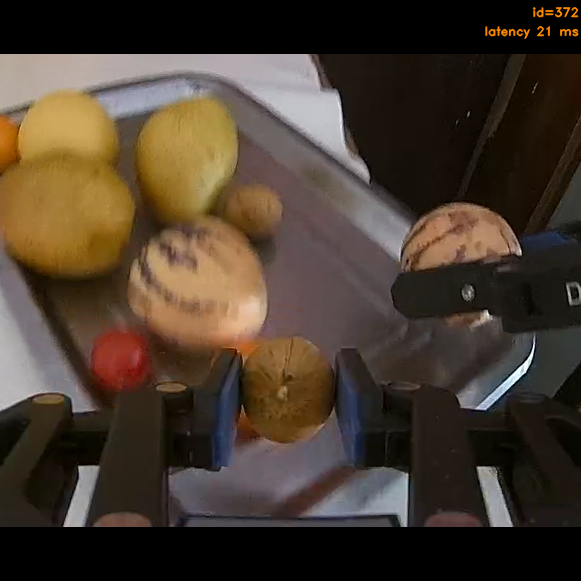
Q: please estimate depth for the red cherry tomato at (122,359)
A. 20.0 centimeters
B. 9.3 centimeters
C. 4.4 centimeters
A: A. 20.0 centimeters
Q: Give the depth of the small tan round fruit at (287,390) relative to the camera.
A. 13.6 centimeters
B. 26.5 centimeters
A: A. 13.6 centimeters
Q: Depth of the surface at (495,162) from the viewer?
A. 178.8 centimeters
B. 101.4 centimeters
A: B. 101.4 centimeters
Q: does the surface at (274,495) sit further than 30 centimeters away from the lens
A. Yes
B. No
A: B. No
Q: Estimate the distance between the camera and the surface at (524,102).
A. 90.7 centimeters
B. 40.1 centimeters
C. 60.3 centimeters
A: A. 90.7 centimeters
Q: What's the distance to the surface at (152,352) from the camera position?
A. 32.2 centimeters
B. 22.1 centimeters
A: B. 22.1 centimeters
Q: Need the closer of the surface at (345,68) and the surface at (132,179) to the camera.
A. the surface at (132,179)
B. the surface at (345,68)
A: A. the surface at (132,179)
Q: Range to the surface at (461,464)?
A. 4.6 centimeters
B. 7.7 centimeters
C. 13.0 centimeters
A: B. 7.7 centimeters
